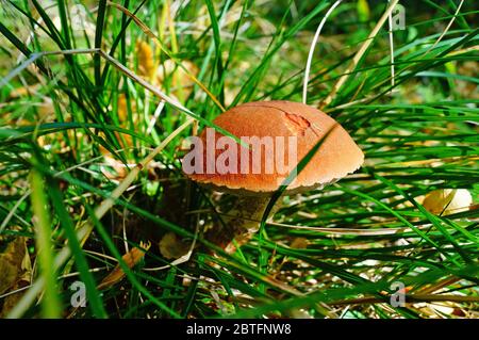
estimated 3D distance, the blade of grass crossing mushroom near (281,192) to the mushroom near (259,149): 2.3 centimetres
real distance the dry brown leaf near (128,261) to the brown mushroom cap near (285,124): 10.6 centimetres
pixel (303,204) z-depth: 42.4 centimetres
the mushroom near (259,149) observed depth: 31.6 centimetres
